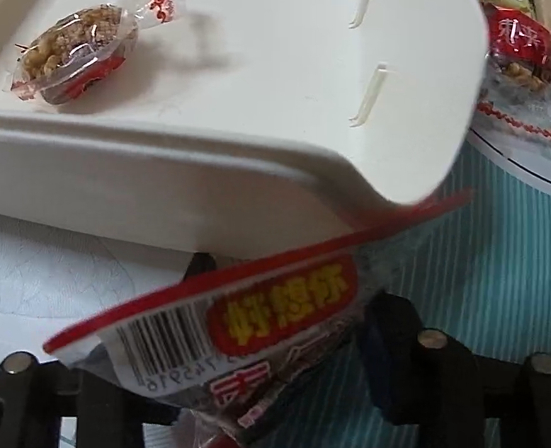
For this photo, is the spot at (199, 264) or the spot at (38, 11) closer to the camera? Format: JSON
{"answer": "spot at (199, 264)"}
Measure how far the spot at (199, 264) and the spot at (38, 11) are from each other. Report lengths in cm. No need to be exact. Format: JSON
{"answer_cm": 19}
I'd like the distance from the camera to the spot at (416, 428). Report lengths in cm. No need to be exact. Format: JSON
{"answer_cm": 11}
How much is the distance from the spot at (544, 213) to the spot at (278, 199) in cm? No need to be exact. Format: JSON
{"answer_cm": 14}
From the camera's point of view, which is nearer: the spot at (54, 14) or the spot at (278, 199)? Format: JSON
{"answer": "spot at (278, 199)"}
